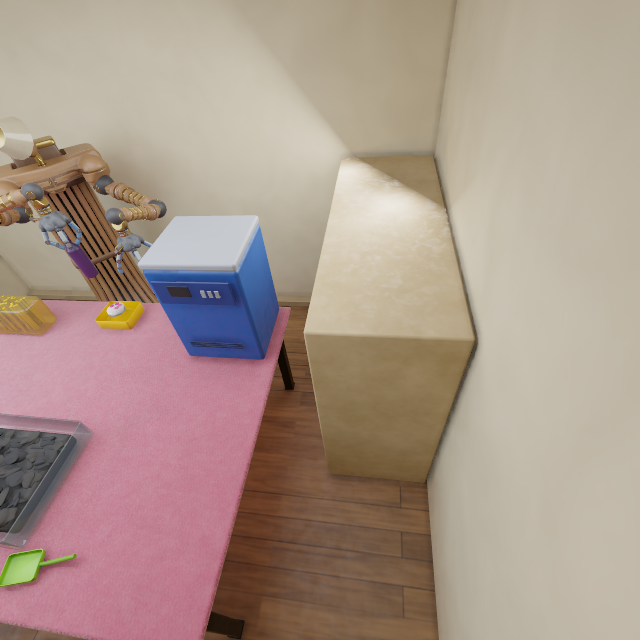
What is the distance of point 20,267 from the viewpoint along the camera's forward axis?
346.4 cm

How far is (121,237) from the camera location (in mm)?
1795

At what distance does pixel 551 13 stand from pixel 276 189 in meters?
1.98

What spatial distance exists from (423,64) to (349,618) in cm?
284.6

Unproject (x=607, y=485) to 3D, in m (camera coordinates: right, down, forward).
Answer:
(0.419, 0.241, 0.512)

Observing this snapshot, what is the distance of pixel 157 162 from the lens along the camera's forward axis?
2493 millimetres

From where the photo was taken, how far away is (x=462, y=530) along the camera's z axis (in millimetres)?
1278

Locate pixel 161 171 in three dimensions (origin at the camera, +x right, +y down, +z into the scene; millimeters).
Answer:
(-1144, -1071, 2538)

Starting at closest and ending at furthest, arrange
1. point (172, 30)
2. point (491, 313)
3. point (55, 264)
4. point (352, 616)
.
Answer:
point (491, 313)
point (352, 616)
point (172, 30)
point (55, 264)

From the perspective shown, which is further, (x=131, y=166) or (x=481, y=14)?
(x=131, y=166)

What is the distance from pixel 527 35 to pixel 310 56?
4.701 ft

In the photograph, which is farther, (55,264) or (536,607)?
(55,264)

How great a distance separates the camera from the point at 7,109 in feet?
7.74

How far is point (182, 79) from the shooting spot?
6.876ft

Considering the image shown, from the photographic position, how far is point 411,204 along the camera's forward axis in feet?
5.88

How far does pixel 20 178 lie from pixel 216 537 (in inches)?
85.95

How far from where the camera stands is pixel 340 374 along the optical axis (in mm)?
1391

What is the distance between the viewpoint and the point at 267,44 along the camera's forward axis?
6.300 feet

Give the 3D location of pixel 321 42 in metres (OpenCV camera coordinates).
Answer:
(0.008, -1.486, 1.883)

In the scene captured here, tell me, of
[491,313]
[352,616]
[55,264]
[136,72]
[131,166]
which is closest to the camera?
[491,313]

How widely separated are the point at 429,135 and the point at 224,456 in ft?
6.95

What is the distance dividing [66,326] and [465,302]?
7.610ft

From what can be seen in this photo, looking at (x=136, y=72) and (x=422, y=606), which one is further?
(x=136, y=72)
